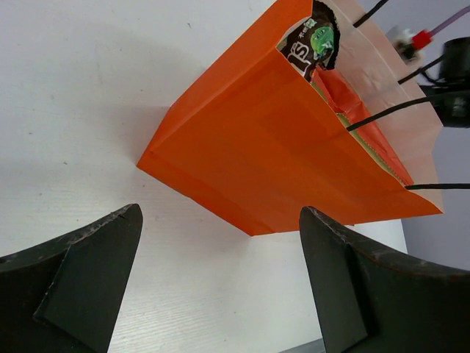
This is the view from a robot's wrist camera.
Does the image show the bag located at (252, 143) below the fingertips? no
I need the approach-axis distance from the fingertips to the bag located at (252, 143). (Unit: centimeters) 9.8
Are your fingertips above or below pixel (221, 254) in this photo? above
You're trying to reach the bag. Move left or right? right
